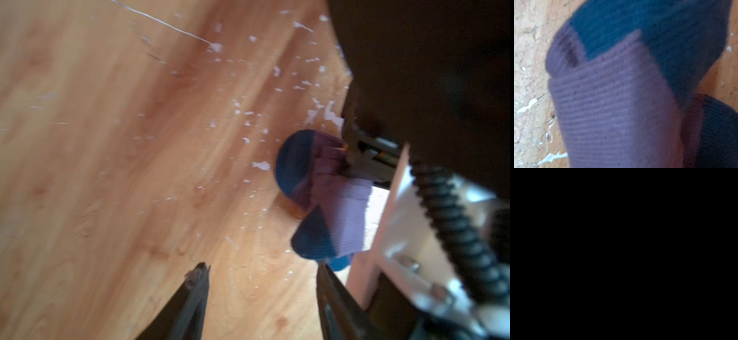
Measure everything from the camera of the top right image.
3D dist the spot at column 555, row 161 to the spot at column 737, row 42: 12.3 cm
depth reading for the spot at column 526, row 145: 10.8 cm
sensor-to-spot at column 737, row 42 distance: 12.2 cm
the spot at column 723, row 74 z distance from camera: 12.1 cm
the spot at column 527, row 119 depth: 10.9 cm
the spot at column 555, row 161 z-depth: 11.0 cm
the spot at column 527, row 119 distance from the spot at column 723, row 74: 11.5 cm
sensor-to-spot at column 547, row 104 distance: 11.0 cm
